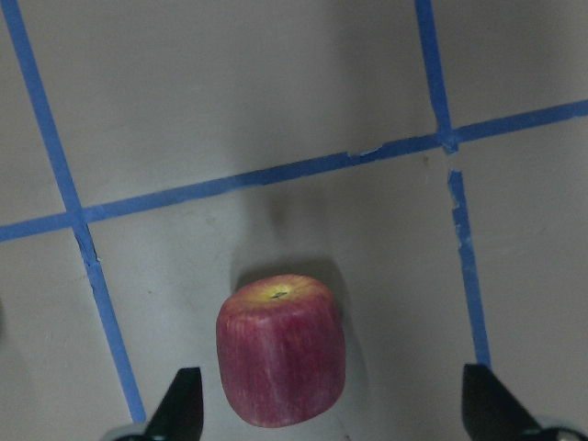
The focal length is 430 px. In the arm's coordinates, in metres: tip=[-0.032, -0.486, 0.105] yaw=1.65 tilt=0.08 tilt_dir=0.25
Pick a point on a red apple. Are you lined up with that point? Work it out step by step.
Red apple: at (280, 342)
Where the gripper would land: (318, 310)
Error right in the image ~ -0.020 m
Error up in the image ~ -0.011 m
Image right, in the arm's axes = (cos(yaw), sin(yaw)) = (cos(1.65), sin(1.65)) = (-0.079, 0.997)
Image up, in the arm's axes = (-sin(yaw), cos(yaw)) = (-0.997, -0.079)
Move = error right * image right + error up * image up = -0.020 * (-0.079, 0.997) + (-0.011) * (-0.997, -0.079) = (0.013, -0.019) m
New position = tip + move = (-0.032, -0.486) + (0.013, -0.019) = (-0.019, -0.505) m
Distance to move = sqrt(0.013**2 + (-0.019)**2) = 0.023 m
Lined up (within 0.02 m)? 0.023 >= 0.02, so no
